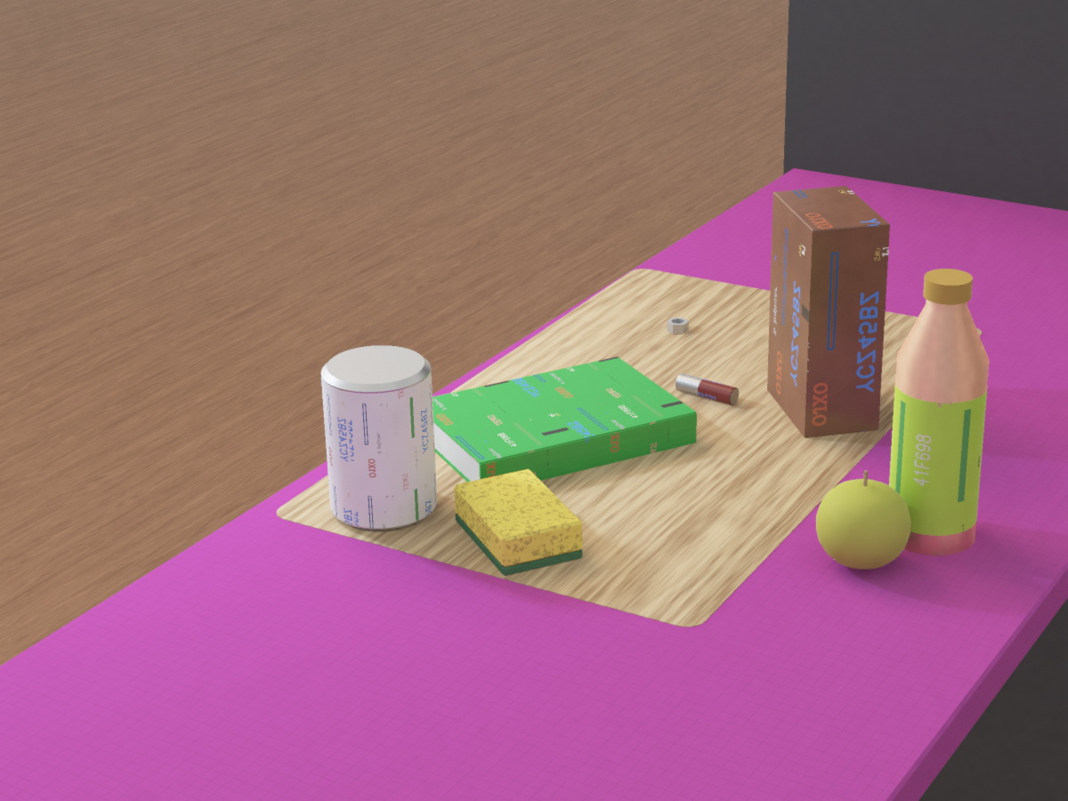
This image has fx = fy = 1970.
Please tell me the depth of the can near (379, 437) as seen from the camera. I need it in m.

Around 1.3 m

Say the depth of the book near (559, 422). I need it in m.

Around 1.4 m

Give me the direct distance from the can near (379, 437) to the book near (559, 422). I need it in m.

Around 0.2 m

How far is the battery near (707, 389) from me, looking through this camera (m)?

Around 1.5 m

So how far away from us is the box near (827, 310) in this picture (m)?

Around 1.4 m

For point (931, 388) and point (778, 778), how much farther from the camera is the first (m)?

Around 0.2 m

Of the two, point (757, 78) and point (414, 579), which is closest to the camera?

Point (414, 579)

